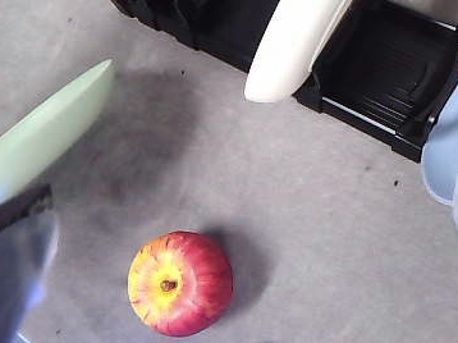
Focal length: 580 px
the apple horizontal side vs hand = left
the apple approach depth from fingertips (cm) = 20.5
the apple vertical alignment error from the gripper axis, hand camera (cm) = down: 18.9
